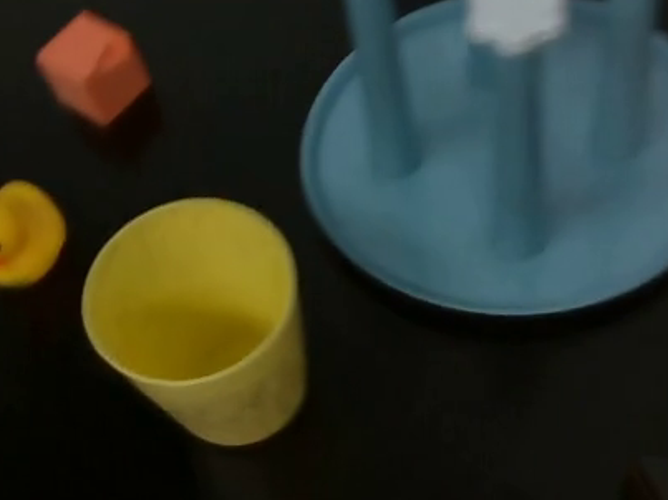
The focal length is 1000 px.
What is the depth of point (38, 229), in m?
0.476
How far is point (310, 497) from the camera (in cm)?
40.2
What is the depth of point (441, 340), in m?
0.430
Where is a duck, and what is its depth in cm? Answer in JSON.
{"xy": [14, 232], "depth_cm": 46.4}
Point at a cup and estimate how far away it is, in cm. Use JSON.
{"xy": [189, 300], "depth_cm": 41.6}
